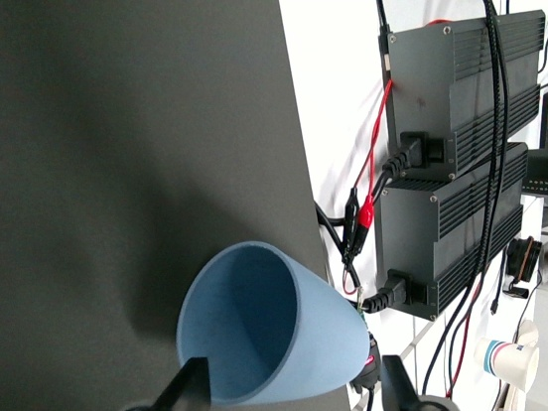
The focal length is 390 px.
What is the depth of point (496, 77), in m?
0.312
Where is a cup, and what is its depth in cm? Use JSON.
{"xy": [279, 337], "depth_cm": 22.7}
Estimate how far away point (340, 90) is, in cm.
27.8
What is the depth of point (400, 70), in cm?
30.7
